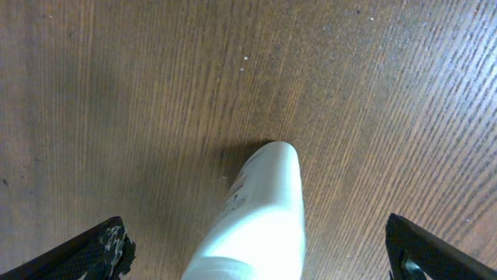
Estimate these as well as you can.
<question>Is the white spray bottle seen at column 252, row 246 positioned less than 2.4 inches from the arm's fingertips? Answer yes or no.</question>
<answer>Yes.</answer>
